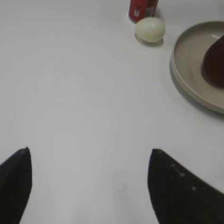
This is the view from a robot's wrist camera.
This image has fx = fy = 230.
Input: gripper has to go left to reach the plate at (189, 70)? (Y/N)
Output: N
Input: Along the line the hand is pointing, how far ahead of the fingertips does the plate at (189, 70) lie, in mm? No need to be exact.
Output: 329
